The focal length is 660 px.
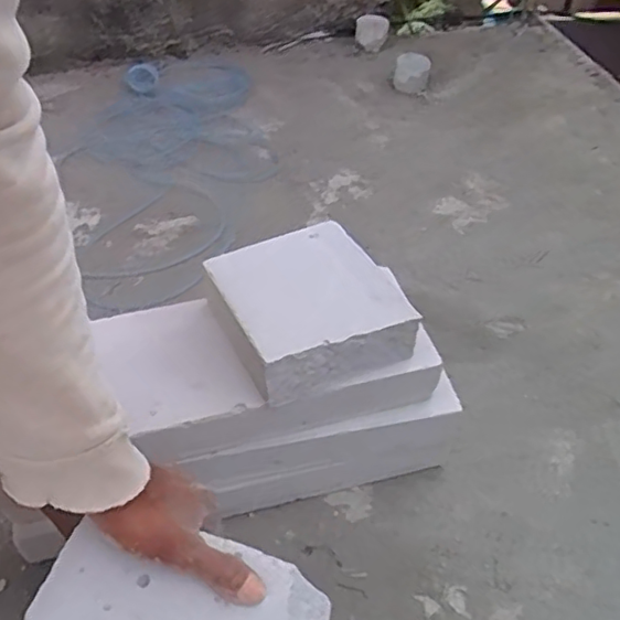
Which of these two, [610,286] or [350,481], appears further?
[610,286]

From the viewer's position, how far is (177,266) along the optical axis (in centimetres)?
130.1

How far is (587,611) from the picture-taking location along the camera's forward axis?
0.875 meters

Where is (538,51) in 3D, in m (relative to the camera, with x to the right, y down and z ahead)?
(0.717, -0.810, 2.060)

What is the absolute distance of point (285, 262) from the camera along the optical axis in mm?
863

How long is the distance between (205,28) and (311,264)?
4.128ft

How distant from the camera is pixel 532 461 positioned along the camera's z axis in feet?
3.386

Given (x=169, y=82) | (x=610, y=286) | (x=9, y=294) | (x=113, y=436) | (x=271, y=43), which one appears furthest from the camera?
(x=271, y=43)

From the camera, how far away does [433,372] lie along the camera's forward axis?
34.36 inches

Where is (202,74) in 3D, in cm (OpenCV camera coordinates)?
(-29.1, -63.8, 178.0)

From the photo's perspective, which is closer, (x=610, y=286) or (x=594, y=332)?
(x=594, y=332)

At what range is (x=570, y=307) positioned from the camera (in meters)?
1.260

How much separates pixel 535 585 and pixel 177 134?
1.278 m

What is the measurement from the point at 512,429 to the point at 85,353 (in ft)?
2.699

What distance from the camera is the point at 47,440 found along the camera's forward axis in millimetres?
407

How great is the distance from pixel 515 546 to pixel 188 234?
0.851 metres

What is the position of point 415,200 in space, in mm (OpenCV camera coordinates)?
(240, -250, 1499)

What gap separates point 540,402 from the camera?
3.623 ft

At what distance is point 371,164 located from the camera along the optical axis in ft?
5.241

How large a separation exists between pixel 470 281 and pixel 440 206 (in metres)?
0.262

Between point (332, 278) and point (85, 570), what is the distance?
478 mm

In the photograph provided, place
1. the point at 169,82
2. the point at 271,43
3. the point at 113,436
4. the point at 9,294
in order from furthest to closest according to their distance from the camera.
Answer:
the point at 271,43
the point at 169,82
the point at 113,436
the point at 9,294

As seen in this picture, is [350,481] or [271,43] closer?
[350,481]
